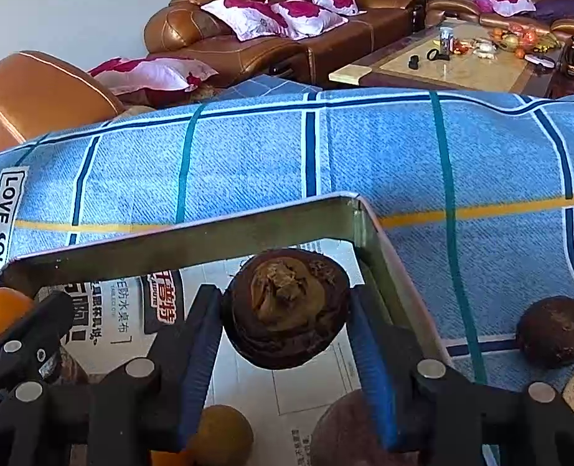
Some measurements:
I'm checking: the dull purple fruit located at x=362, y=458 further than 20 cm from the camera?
no
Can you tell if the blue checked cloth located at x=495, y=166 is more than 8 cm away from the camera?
yes
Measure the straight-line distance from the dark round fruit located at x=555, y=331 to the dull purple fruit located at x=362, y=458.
10.4 cm
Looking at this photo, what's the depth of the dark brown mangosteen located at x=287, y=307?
10.7 cm
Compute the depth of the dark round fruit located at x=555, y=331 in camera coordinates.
13.1 cm
